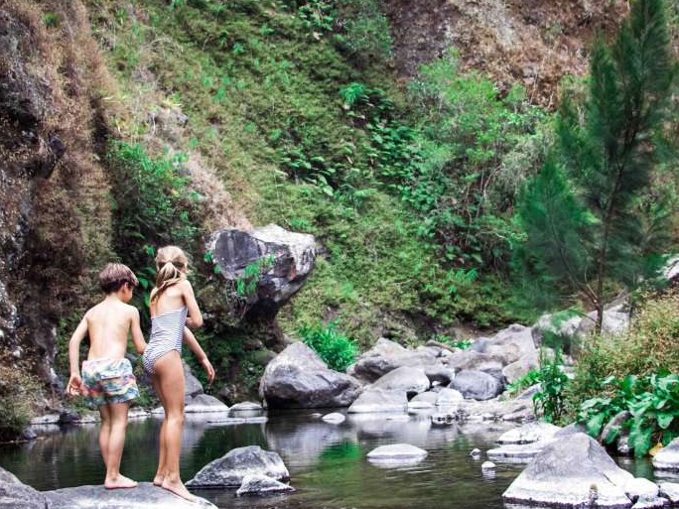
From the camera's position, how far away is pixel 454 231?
28050 millimetres

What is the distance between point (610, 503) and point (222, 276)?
13846mm

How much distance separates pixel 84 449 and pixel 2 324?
3.33 meters

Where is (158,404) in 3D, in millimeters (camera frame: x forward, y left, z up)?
(16835, 3953, -3272)

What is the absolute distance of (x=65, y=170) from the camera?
648 inches

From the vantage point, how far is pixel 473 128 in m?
28.4

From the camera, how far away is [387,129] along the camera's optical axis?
97.8 ft

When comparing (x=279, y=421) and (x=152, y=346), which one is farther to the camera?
(x=279, y=421)

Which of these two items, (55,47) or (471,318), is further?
(471,318)

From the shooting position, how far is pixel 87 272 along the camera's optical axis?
16197mm

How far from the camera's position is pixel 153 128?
20.2 metres

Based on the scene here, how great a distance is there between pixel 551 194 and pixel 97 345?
781cm

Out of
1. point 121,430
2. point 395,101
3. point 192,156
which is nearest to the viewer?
point 121,430

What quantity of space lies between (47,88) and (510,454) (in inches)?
479

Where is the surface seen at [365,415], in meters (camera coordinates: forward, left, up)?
(14.85, -0.51, -3.09)

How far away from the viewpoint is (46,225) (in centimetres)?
1521

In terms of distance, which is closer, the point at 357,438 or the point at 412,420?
the point at 357,438

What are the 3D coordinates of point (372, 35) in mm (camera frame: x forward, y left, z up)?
(31041, -1315, 8674)

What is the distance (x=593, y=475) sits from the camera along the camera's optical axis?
19.7 ft

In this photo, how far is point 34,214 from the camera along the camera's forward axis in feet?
48.5

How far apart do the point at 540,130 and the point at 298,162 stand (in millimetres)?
9054

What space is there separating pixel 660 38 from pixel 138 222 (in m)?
11.9

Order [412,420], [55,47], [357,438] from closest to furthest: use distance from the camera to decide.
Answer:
[357,438], [412,420], [55,47]
